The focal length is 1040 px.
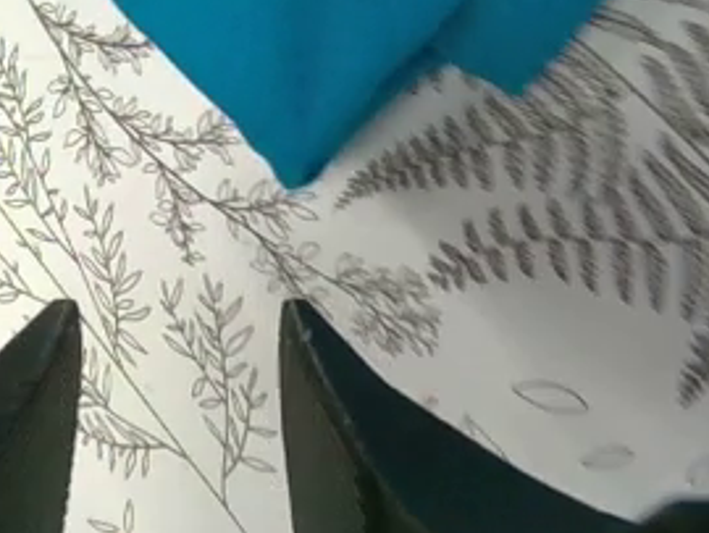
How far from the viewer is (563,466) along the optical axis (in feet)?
0.63

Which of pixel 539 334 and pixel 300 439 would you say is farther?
pixel 539 334

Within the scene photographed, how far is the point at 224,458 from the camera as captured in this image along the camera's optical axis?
229mm

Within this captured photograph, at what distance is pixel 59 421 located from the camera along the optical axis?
12.3 centimetres

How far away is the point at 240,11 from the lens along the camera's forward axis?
17.9 cm

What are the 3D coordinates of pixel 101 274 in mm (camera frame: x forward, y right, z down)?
(230, -58, 2)

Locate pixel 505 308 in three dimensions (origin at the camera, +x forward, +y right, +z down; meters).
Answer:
(0.188, 0.026, 0.007)

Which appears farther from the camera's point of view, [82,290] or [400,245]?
[82,290]

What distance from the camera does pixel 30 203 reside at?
234mm

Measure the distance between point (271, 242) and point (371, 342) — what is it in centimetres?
2.8

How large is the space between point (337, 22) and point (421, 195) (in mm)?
37

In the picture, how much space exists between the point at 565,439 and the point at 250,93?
0.269 feet

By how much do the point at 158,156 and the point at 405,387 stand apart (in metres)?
0.07

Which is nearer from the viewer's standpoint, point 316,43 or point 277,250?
point 316,43

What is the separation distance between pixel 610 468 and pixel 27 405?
0.12 m

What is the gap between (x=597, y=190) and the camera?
17.5 cm

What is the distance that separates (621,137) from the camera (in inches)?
6.71

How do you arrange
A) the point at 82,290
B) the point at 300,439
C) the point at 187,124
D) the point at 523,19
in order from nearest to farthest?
the point at 300,439, the point at 523,19, the point at 187,124, the point at 82,290

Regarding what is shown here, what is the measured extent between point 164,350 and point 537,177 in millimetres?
94

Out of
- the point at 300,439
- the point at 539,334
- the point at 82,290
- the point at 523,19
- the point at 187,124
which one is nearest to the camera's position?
the point at 300,439

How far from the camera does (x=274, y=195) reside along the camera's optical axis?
7.99 inches

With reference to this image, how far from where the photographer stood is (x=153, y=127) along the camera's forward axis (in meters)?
0.21

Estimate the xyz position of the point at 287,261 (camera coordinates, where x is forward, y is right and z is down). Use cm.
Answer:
(20.6, -1.4, -0.1)
